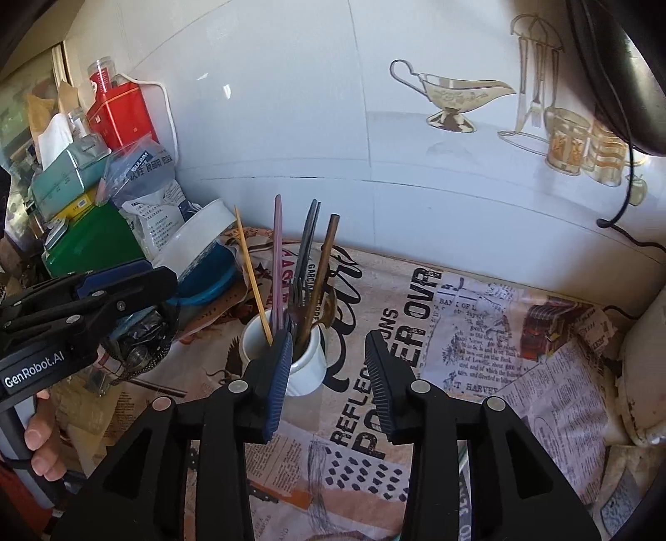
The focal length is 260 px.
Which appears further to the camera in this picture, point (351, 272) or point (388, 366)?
point (351, 272)

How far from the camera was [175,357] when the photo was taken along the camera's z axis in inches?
14.64

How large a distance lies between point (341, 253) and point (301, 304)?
0.13 m

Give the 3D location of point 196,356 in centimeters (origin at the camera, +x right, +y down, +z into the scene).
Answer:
(-21.3, 13.4, 37.1)

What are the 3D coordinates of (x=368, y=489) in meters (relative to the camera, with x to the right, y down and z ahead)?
(0.049, 0.244, 0.214)

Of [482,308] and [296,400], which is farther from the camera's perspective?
[482,308]

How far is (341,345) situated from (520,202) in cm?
30.9

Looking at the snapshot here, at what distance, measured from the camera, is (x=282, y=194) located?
39.4 cm

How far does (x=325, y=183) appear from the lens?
1.144 feet

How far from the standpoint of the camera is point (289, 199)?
0.40m

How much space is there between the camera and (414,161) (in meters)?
0.27

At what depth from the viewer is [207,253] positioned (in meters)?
0.39

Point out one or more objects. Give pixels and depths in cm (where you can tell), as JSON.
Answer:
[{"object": "cup", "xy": [308, 368], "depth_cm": 26.2}, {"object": "red tin", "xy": [121, 112]}]

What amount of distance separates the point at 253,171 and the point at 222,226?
0.10 metres

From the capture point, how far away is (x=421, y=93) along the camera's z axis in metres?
0.21

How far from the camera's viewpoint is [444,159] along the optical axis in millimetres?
253

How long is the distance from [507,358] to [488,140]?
290 millimetres
